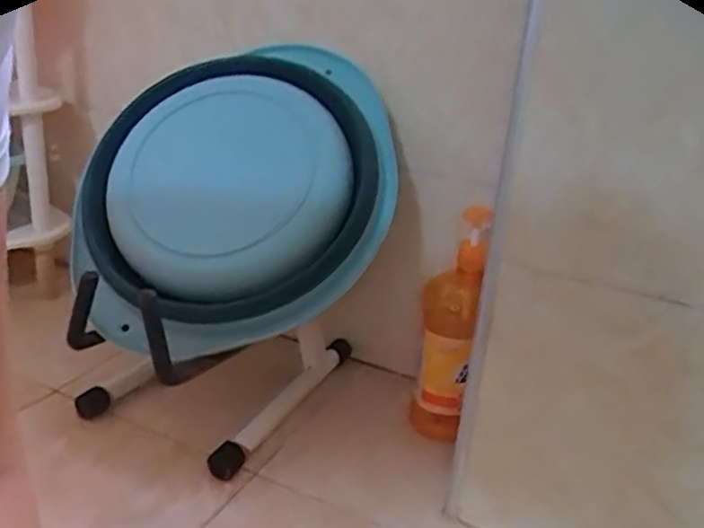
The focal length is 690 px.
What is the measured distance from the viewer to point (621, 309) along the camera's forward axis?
1.789 feet

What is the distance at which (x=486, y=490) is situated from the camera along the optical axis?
685mm

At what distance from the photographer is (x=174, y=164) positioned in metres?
0.768

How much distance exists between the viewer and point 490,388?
25.83 inches

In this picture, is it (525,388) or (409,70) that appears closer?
(525,388)

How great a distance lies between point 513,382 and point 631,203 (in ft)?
0.820

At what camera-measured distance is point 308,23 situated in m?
0.801

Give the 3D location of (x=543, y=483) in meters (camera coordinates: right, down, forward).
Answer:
(0.184, 0.210, 0.660)

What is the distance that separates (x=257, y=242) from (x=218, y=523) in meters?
0.285

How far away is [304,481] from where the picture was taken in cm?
74.5

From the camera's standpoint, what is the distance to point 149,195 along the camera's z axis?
75.8 centimetres

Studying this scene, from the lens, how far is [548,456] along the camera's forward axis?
652 millimetres

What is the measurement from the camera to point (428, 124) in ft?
2.653

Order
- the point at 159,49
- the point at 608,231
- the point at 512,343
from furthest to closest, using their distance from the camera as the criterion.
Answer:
the point at 159,49
the point at 512,343
the point at 608,231

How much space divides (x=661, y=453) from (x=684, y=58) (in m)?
0.389

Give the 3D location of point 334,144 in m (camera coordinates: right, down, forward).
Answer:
(-0.019, -0.133, 0.762)

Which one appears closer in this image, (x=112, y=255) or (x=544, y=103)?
(x=544, y=103)

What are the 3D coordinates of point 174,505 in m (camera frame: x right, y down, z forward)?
(-0.182, 0.248, 0.708)

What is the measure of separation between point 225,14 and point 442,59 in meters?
0.307

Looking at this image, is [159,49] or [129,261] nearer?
[129,261]

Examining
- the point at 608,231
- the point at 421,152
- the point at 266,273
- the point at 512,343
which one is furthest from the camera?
the point at 421,152

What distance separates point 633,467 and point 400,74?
1.681ft

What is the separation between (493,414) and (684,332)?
20.2 cm
